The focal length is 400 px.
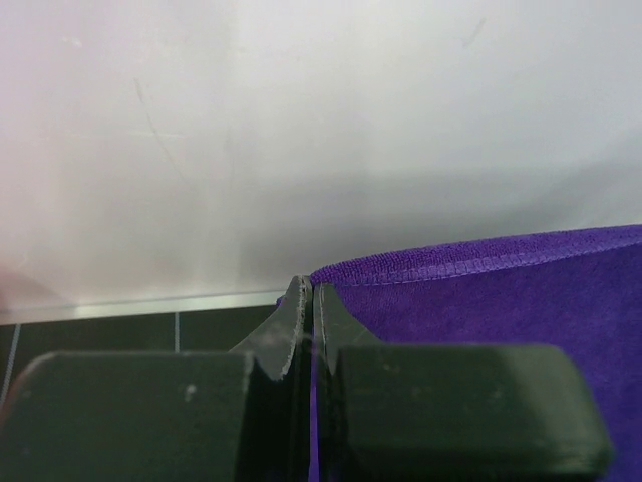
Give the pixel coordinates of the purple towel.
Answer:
(503, 301)

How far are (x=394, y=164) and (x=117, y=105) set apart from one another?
0.14 meters

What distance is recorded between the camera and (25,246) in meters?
0.22

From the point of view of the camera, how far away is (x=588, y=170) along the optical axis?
0.27 metres

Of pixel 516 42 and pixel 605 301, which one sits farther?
pixel 605 301

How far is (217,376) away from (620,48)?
239mm

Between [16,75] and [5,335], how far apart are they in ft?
0.67

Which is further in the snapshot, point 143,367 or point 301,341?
point 301,341

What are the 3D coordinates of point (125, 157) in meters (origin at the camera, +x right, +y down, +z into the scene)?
(-0.090, -0.040, 0.180)

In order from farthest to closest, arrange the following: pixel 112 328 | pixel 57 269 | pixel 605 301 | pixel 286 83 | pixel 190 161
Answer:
pixel 112 328, pixel 57 269, pixel 605 301, pixel 190 161, pixel 286 83

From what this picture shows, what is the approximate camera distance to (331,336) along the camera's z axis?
0.09m

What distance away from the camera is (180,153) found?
7.29 inches

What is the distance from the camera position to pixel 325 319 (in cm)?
10.4

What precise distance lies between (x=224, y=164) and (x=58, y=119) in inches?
2.78

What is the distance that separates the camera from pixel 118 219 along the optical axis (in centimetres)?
21.6

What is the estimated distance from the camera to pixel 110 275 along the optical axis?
0.26 meters

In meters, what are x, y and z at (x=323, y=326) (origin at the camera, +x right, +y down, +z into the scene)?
(0.000, 0.021, 0.099)

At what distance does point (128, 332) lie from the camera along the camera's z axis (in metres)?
0.28
